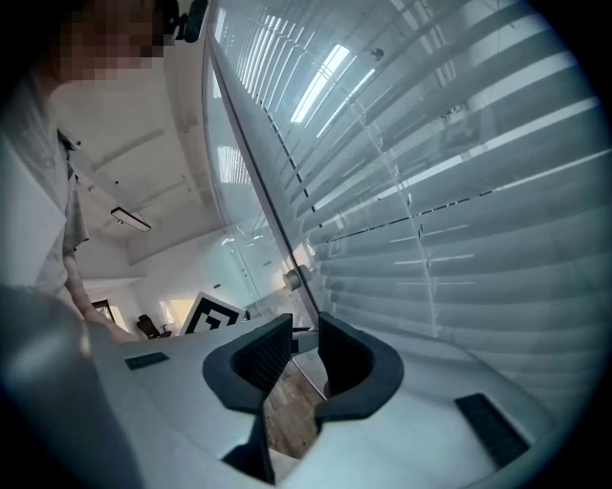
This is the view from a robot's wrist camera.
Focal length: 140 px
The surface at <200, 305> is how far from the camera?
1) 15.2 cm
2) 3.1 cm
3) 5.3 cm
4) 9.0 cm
1) 15.2 cm
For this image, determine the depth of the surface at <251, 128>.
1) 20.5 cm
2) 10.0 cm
1) 20.5 cm
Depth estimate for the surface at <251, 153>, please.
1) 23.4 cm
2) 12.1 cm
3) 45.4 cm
1) 23.4 cm
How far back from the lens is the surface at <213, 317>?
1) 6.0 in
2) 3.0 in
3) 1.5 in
1) 6.0 in
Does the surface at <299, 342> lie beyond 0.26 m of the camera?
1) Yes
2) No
2) No
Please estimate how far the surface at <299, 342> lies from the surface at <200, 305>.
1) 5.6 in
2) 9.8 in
1) 5.6 in
